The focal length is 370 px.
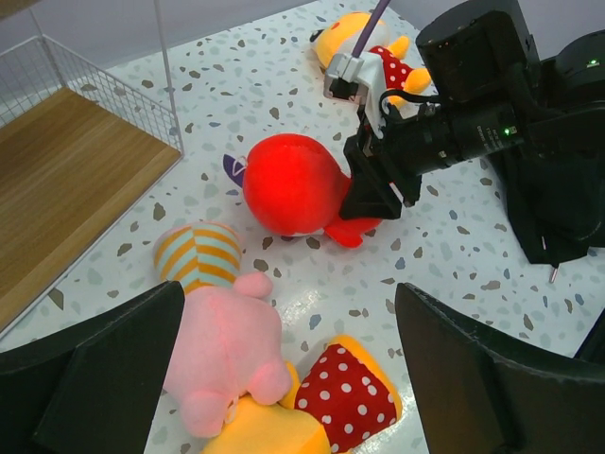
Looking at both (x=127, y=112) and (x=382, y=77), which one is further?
(x=127, y=112)

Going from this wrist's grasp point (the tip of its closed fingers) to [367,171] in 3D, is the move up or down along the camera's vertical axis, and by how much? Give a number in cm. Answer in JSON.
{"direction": "up", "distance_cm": 7.9}

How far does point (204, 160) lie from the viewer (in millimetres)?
485

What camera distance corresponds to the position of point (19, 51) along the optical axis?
432mm

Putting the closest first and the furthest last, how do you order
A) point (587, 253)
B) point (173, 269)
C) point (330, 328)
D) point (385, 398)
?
point (385, 398), point (173, 269), point (330, 328), point (587, 253)

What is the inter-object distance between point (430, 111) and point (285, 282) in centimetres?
23.5

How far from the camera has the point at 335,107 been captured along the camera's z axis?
1.899ft

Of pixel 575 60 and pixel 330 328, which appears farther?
pixel 330 328

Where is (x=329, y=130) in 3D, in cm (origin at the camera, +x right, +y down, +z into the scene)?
(3.1, -14.8, 55.1)

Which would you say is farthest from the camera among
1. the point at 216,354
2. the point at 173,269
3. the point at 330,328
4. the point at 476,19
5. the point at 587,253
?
the point at 587,253

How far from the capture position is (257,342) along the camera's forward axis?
0.308 metres

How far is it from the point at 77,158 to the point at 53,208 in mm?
72

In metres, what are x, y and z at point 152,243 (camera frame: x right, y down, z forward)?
(-0.177, 0.015, 0.417)

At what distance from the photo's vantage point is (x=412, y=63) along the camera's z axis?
2.196ft

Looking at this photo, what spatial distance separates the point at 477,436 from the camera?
0.260ft

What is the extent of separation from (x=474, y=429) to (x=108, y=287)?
392 millimetres

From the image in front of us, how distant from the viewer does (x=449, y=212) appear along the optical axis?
0.518 meters

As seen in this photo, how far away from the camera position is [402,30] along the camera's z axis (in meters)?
0.719

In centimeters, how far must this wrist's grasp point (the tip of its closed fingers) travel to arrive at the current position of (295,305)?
27.1

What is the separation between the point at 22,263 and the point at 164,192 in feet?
0.527

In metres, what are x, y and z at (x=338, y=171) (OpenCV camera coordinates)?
(0.034, -0.065, 0.410)

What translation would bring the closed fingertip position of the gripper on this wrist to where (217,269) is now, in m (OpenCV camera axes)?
(-0.075, 0.012, 0.192)

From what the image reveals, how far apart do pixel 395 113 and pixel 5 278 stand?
1.369 feet

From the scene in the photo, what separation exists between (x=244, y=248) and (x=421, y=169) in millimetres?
217

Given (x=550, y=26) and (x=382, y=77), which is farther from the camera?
(x=550, y=26)

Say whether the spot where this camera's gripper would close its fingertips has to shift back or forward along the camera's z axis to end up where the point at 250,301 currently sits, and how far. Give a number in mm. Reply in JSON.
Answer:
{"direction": "forward", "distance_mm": 190}

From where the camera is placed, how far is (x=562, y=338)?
45.3 centimetres
